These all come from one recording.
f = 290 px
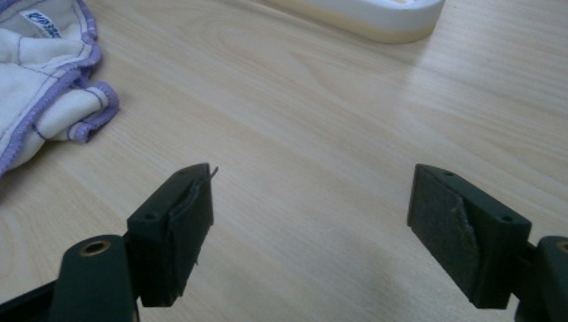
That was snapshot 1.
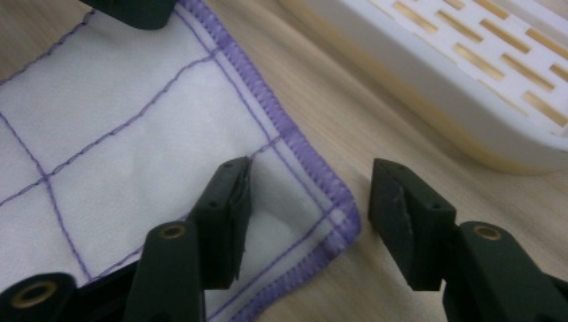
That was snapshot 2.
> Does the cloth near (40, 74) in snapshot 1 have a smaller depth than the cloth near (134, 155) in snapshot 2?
no
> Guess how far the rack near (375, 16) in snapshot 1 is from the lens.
19.4 cm
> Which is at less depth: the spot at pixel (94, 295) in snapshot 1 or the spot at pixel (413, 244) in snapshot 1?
the spot at pixel (94, 295) in snapshot 1
